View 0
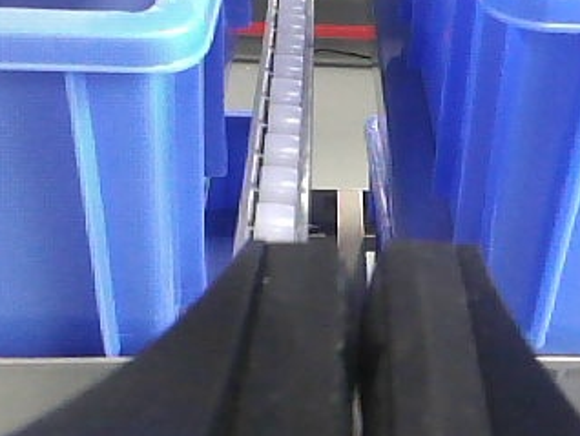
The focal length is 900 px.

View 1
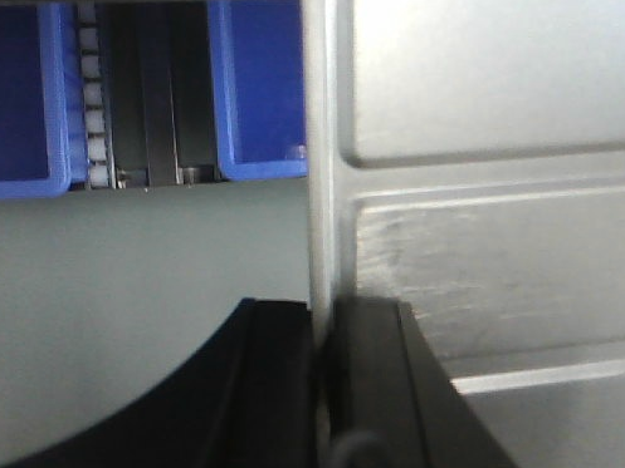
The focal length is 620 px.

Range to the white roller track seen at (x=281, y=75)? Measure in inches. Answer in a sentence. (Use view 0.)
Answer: In camera coordinates, the white roller track seen at (x=281, y=75) has a depth of 23.5 inches.
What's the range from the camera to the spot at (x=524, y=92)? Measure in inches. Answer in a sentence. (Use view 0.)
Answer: The picture puts the spot at (x=524, y=92) at a depth of 12.3 inches.
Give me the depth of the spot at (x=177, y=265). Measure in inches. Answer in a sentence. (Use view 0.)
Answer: From the lens, the spot at (x=177, y=265) is about 14.5 inches away.
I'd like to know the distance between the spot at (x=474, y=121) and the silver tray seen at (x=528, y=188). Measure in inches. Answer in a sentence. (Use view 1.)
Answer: The distance from the spot at (x=474, y=121) to the silver tray seen at (x=528, y=188) is 0.8 inches.
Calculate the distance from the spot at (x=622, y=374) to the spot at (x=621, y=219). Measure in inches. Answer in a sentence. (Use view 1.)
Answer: The distance separating the spot at (x=622, y=374) and the spot at (x=621, y=219) is roughly 1.5 inches.
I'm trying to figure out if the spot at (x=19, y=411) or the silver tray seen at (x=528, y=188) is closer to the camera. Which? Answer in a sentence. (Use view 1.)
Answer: The spot at (x=19, y=411) and the silver tray seen at (x=528, y=188) differ in depth, and the closer of them is the silver tray seen at (x=528, y=188).
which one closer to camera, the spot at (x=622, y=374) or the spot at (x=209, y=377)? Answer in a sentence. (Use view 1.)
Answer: Looking at the spot at (x=622, y=374) and the spot at (x=209, y=377), what sits nearer the lens is the spot at (x=209, y=377).
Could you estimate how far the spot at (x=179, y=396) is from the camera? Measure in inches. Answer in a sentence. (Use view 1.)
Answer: The camera is separated from the spot at (x=179, y=396) by 3.2 inches.
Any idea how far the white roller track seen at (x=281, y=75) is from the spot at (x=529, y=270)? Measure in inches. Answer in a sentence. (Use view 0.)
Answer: The distance of the white roller track seen at (x=281, y=75) from the spot at (x=529, y=270) is about 11.2 inches.
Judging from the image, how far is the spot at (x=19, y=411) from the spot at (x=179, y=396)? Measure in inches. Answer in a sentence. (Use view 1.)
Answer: The direct distance between the spot at (x=19, y=411) and the spot at (x=179, y=396) works out to 38.2 inches.
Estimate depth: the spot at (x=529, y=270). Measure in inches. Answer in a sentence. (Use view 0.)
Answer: The z-distance from the camera to the spot at (x=529, y=270) is 14.0 inches.
